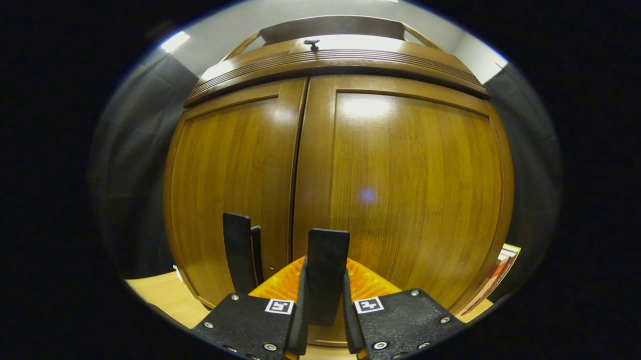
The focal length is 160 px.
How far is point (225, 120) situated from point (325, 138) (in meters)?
0.154

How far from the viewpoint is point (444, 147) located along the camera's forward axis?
128 millimetres

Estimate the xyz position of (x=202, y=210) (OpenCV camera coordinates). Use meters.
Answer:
(-0.172, 0.044, 0.179)

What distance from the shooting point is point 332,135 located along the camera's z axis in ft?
0.502

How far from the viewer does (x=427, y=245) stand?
0.413 ft

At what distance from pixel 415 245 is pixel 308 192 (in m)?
0.125

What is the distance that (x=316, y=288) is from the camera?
4.20 inches

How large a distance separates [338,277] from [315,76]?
25.3cm

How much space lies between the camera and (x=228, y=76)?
18.6cm

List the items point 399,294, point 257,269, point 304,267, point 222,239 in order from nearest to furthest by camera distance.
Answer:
1. point 399,294
2. point 304,267
3. point 257,269
4. point 222,239

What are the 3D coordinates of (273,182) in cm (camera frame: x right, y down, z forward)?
(-5.0, -0.2, 15.9)

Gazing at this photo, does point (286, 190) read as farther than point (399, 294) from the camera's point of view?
Yes

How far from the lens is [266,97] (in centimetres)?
17.4

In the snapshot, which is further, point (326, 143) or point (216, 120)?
point (216, 120)

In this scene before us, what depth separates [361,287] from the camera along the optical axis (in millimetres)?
84

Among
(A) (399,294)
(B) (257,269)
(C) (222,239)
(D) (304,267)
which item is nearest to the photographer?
(A) (399,294)

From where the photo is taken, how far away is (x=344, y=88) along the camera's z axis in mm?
154

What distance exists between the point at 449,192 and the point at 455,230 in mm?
49

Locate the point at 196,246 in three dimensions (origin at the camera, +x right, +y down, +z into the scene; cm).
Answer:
(-20.5, 11.6, 18.1)

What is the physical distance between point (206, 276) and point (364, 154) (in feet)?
1.064

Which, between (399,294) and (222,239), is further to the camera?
(222,239)

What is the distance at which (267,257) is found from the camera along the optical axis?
154 mm

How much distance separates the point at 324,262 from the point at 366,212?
6.4 centimetres
